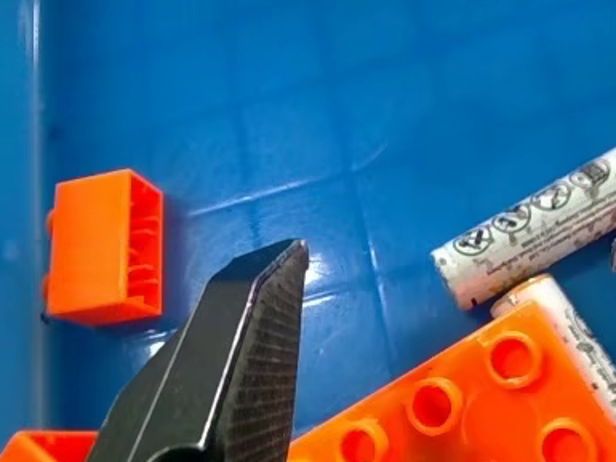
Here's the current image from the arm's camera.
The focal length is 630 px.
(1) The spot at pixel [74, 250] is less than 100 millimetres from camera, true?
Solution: nope
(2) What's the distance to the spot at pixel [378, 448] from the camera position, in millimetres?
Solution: 108 millimetres
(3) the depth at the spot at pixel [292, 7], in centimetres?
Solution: 17.7 centimetres
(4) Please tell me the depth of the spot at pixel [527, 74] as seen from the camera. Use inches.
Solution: 6.0 inches
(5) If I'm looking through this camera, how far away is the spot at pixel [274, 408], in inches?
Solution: 3.2 inches
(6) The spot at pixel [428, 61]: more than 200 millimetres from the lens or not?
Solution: nope
